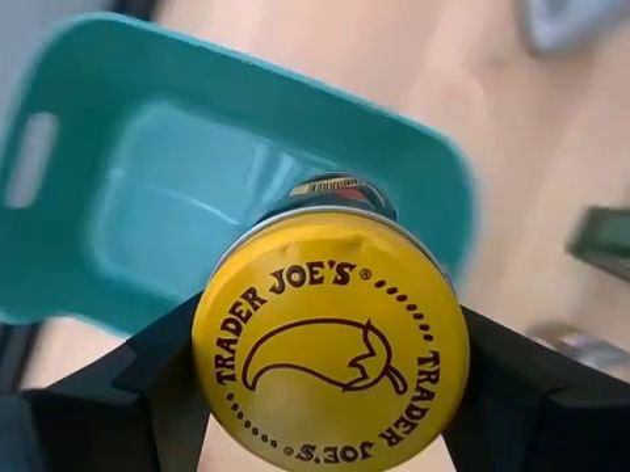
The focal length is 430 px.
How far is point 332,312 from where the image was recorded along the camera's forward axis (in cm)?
6.7

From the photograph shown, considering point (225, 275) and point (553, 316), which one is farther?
point (553, 316)

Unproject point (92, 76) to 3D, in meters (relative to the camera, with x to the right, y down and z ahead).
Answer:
(-0.106, -0.076, 0.193)

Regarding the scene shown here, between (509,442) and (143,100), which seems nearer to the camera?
(509,442)

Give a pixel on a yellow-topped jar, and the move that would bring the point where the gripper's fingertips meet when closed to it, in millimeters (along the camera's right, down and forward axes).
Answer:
(328, 340), offset (2, -4, -42)

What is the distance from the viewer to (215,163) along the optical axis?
24.8 cm

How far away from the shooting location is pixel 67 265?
21.9 cm

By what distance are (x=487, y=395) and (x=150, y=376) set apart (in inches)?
2.18

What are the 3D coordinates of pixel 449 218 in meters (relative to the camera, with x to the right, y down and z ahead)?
(0.061, -0.008, 0.202)

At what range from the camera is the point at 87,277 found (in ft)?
0.750

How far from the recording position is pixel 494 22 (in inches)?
9.94

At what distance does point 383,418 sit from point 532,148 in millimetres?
234

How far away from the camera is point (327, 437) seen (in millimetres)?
72

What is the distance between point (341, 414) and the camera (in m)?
0.071

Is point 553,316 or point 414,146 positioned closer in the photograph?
point 414,146

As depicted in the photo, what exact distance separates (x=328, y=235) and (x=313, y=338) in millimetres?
17

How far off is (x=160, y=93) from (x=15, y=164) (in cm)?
8.7

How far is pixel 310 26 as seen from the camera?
0.811 feet
